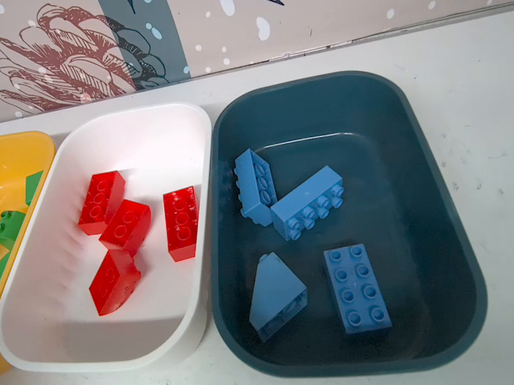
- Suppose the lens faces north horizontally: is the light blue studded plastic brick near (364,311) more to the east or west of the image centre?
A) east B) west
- A) east
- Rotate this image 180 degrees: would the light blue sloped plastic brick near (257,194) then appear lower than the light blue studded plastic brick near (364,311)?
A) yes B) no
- A) yes
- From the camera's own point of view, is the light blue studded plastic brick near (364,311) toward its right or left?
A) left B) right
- B) right
